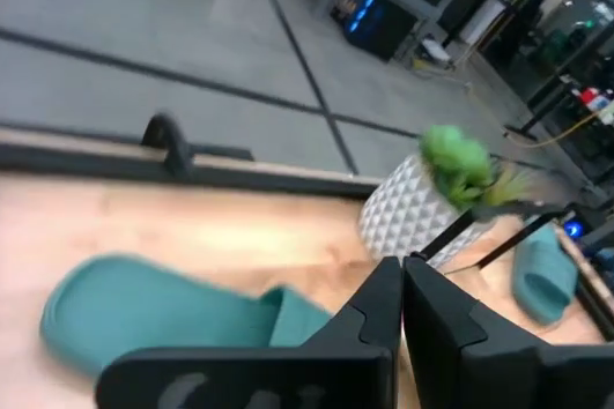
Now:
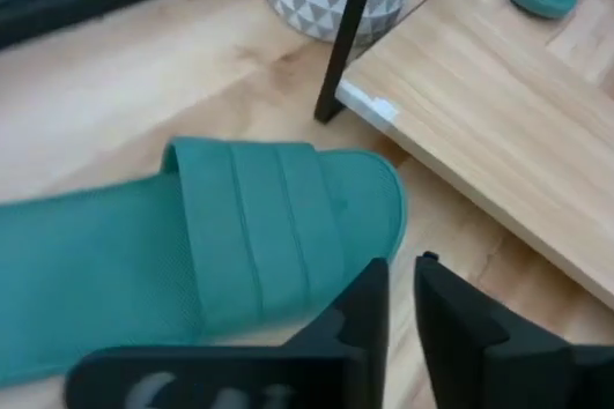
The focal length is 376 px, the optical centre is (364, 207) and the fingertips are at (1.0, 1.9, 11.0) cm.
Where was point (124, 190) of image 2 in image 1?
[226, 295]
